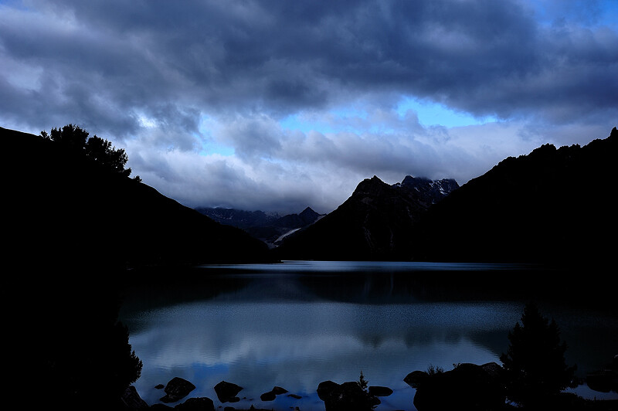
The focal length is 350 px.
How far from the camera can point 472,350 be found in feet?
115

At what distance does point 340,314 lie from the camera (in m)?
56.7

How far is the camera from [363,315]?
55969 millimetres

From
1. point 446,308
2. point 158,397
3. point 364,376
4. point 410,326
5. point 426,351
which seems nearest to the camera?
point 158,397

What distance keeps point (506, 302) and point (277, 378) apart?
6052 cm

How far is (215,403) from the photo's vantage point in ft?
73.6

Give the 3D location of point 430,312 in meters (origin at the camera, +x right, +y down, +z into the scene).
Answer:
(20.28, 17.84, 58.72)

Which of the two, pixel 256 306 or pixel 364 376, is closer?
pixel 364 376

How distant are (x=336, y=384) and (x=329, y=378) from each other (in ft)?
10.1

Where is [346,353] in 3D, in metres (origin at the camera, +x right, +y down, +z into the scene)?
(3.63, 14.34, 34.16)

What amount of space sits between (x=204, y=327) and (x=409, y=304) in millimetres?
40468

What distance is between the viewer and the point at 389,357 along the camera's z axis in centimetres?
3278

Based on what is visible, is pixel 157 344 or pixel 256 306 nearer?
pixel 157 344

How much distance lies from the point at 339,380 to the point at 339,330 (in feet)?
58.7

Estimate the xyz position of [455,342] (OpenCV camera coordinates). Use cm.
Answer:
(1584, 1484, 3812)

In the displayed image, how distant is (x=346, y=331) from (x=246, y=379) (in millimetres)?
19503

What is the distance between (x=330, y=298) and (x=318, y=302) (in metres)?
7.73

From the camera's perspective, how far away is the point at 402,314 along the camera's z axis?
56.8m

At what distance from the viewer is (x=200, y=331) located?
44.1 metres

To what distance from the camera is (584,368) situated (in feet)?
95.6

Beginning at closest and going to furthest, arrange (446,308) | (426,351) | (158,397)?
1. (158,397)
2. (426,351)
3. (446,308)

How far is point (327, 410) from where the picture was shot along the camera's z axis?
786 inches
